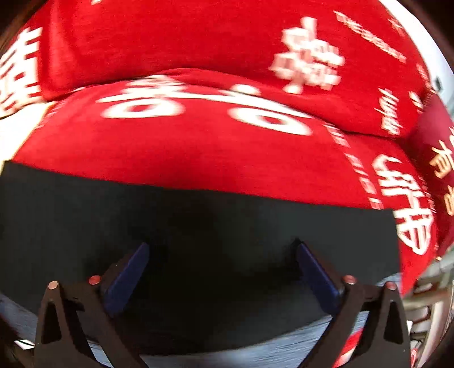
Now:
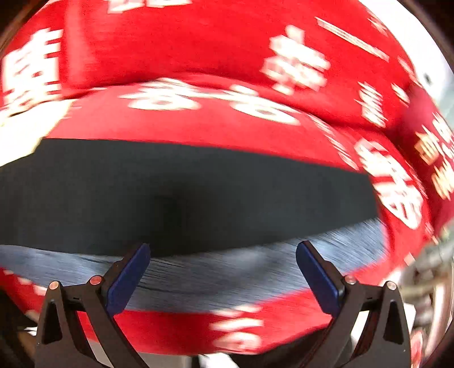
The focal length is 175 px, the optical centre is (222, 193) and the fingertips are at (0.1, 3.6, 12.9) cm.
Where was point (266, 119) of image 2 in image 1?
[273, 129]
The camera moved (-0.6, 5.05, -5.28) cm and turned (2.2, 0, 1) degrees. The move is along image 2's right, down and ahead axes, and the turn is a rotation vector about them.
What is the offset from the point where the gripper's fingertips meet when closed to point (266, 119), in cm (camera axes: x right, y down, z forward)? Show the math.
Same point in image 1: (273, 129)
Lens distortion: too large to triangulate
Depth by eye ≈ 29.2 cm
Right of the camera ≈ 8.0 cm
Down from the camera ≈ -13.6 cm
Offset = (right, down, depth) - fingertips = (8.0, -13.6, 29.2) - (0.1, 3.6, 12.9) = (7.9, -17.2, 16.3) cm
Between the fingers? no
